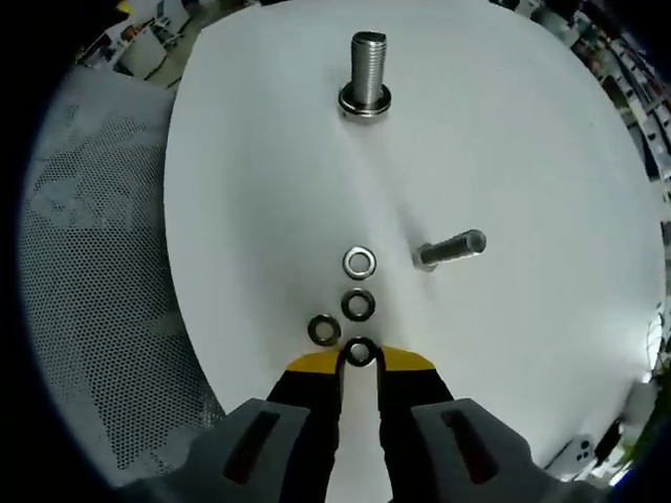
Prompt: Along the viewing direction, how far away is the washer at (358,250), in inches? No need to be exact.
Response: I'd estimate 5 in.

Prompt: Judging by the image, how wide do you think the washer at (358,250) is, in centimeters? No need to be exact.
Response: My estimate is 2 cm.

